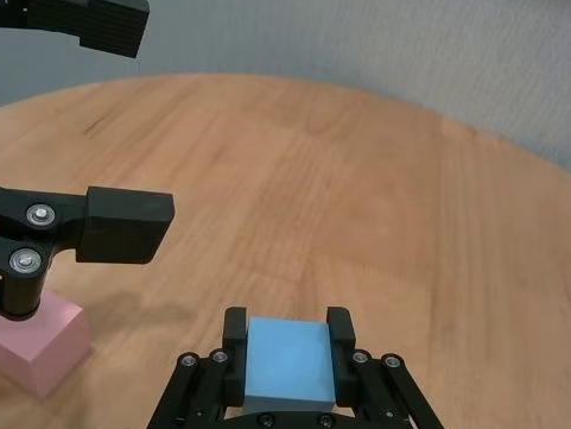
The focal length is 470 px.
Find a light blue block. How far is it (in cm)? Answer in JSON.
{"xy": [287, 374], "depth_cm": 14.3}
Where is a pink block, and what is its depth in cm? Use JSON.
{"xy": [35, 351], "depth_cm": 18.5}
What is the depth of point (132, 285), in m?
0.254
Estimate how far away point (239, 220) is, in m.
0.306
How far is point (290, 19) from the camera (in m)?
0.504
